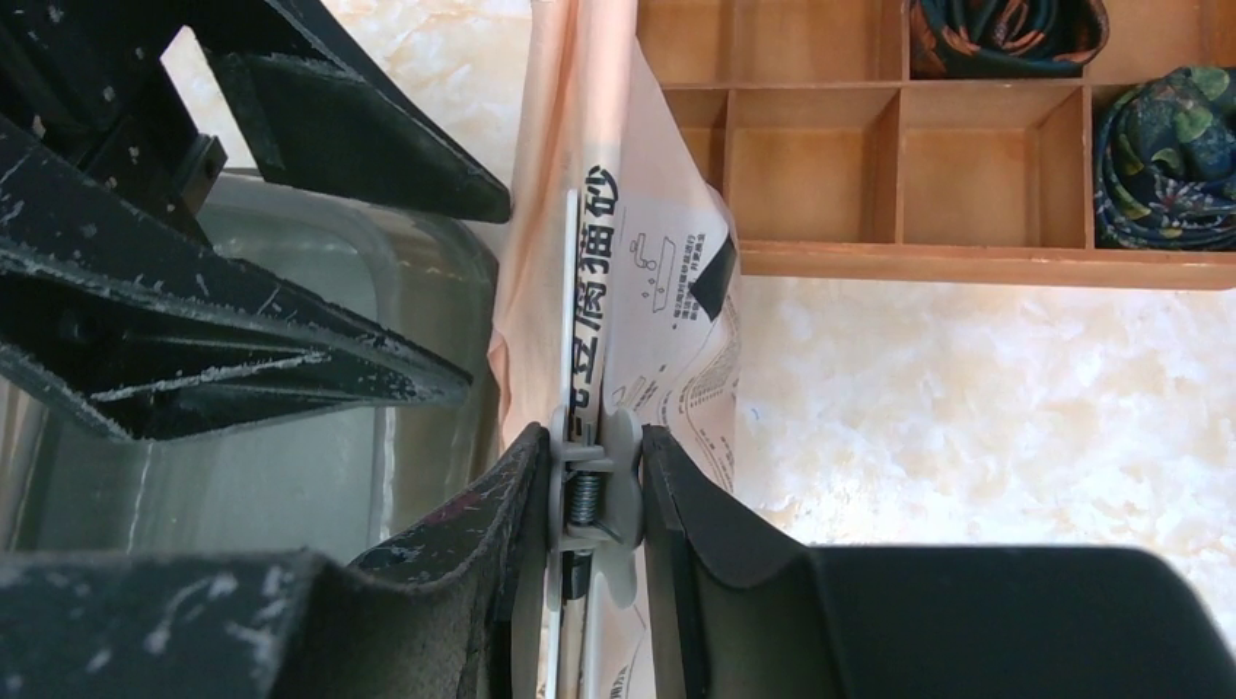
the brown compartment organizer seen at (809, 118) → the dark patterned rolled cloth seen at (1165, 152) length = 0.16 m
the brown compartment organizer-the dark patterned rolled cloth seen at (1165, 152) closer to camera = the dark patterned rolled cloth
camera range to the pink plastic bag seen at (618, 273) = 0.18 m
